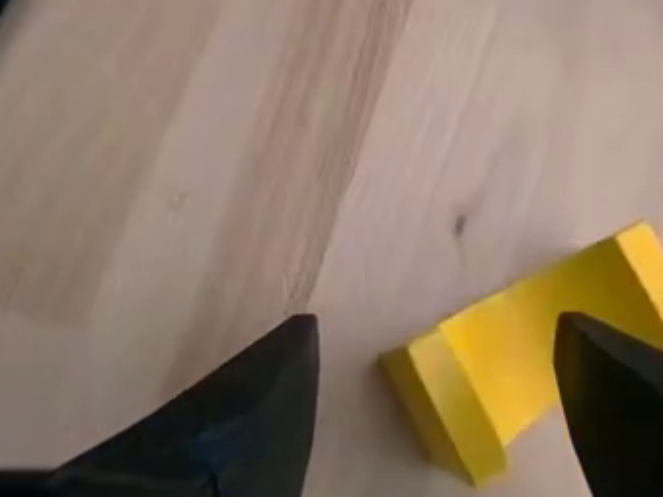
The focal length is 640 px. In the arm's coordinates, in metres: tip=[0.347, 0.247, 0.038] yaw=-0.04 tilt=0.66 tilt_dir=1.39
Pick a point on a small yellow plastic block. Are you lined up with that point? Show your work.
Small yellow plastic block: at (474, 371)
Spot straight below the gripper: (422, 363)
Error right in the picture ≈ 0.013 m
Error up in the picture ≈ 0.000 m
Picture right, in the arm's axes = (cos(yaw), sin(yaw)) = (cos(-0.04), sin(-0.04)) = (0.999, -0.040)
Picture up, in the arm's axes = (-sin(yaw), cos(yaw)) = (0.040, 0.999)
Move = error right × picture right + error up × picture up = 0.013 × (0.999, -0.040) + 0.000 × (0.040, 0.999) = (0.013, -0.001) m
Target = tip + move = (0.347, 0.247) + (0.013, -0.001) = (0.360, 0.246) m
Length of the move = √(0.013² + (-0.001)²) = 0.013 m
Lined up (within 0.02 m)? 0.013 < 0.02, so yes
